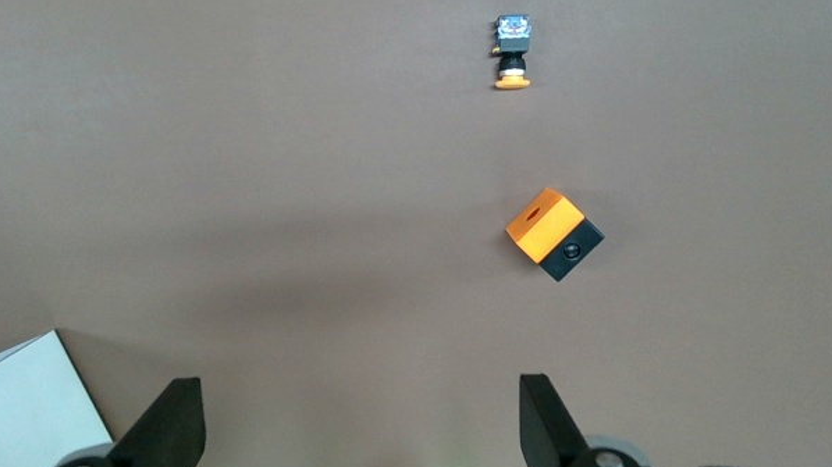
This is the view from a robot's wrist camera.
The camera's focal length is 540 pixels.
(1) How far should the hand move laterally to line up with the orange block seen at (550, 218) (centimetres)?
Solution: From here, 17.6 cm right.
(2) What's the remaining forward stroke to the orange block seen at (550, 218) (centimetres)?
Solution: 40.3 cm in the pointing direction.
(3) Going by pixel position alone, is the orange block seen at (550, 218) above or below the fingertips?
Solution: The orange block seen at (550, 218) appears above the fingertips in the shot.
